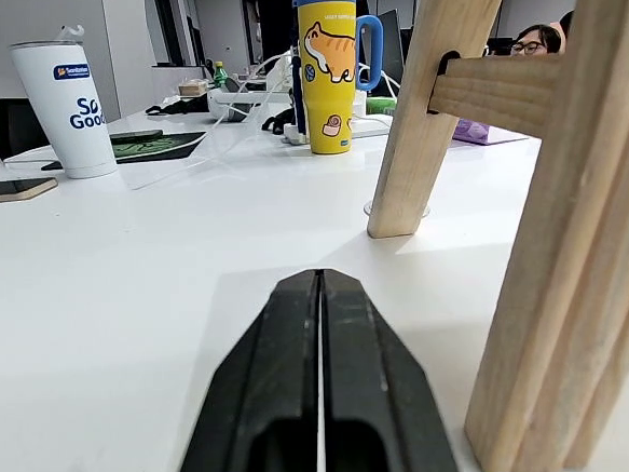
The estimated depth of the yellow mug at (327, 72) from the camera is 493 mm.
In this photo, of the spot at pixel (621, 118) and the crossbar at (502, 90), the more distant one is the crossbar at (502, 90).
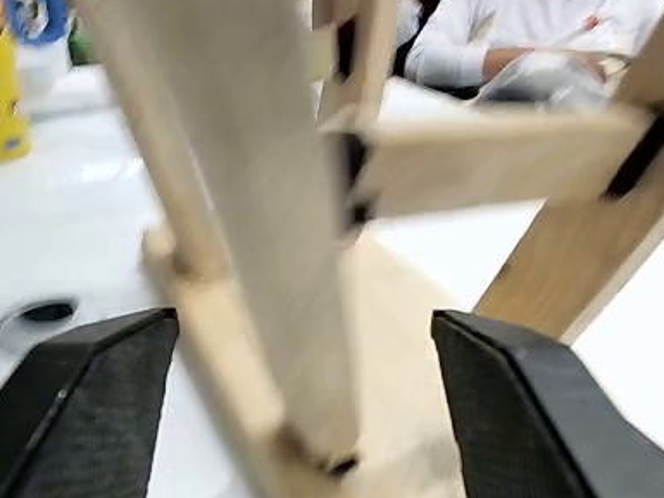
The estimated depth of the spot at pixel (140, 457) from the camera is 80 mm.
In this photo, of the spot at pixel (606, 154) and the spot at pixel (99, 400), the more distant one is the spot at pixel (606, 154).
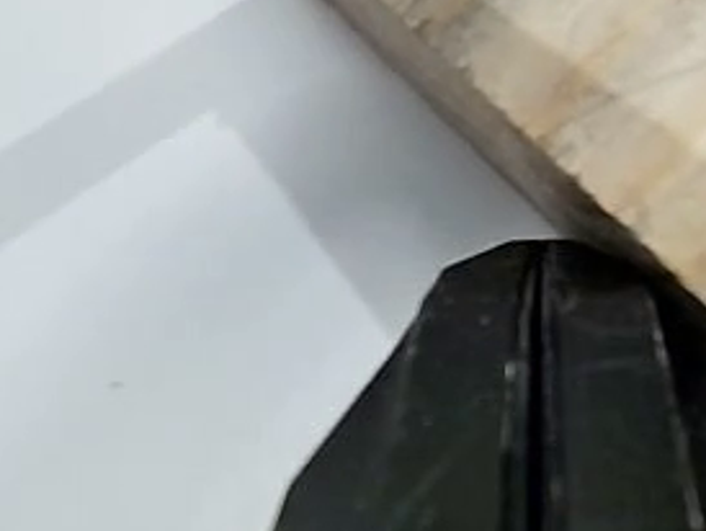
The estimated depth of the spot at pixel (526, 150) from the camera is 82 mm.
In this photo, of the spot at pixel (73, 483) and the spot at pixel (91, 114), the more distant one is the spot at pixel (91, 114).
